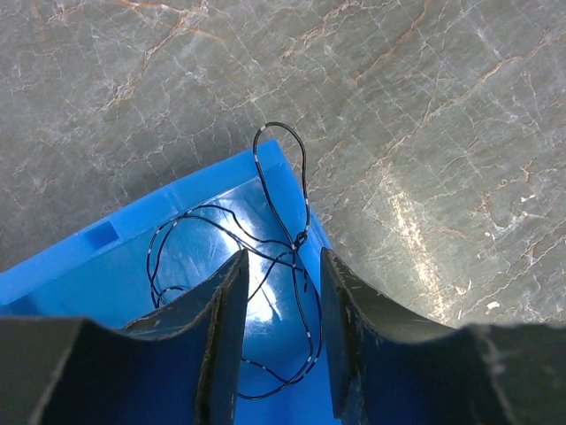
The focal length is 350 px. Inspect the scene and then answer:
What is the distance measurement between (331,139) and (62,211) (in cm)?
18.7

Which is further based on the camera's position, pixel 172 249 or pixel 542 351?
pixel 172 249

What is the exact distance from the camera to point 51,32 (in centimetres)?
21.3

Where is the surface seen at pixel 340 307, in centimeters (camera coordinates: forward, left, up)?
(9.0, -1.4, -2.4)

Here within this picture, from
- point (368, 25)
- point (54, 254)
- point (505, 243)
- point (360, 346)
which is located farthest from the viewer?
point (505, 243)

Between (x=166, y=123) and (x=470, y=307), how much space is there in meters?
0.24

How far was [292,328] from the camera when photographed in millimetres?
240

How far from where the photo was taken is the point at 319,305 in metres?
0.23

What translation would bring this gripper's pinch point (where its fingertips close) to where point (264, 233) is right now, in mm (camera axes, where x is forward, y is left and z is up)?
(80, 13, 6)

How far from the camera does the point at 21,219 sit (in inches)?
9.25

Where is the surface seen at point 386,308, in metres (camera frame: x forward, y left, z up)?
(0.085, -0.024, -0.024)

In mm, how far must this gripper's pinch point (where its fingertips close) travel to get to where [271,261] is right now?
84

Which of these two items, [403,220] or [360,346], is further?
[403,220]

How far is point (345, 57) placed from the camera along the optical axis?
0.21 metres

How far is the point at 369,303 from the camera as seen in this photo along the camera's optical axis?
89mm

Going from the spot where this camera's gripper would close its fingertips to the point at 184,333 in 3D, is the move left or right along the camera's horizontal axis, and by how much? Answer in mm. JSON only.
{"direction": "left", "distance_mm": 16}

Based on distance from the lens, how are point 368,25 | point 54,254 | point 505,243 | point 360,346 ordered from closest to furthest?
1. point 360,346
2. point 54,254
3. point 368,25
4. point 505,243

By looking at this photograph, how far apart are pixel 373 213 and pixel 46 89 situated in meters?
0.23

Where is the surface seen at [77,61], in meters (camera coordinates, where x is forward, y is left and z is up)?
(0.216, 0.133, 0.095)

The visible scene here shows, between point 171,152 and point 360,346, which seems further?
point 171,152

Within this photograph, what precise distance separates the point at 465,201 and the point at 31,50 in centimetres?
29.3

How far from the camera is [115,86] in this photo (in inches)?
8.58

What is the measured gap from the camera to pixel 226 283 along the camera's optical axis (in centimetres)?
10.2

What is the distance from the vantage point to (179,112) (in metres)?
0.22

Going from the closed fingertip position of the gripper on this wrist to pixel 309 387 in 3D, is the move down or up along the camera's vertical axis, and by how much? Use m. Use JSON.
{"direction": "down", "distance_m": 0.090}

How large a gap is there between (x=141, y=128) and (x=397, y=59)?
166 mm

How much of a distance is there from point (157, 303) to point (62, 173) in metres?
0.11
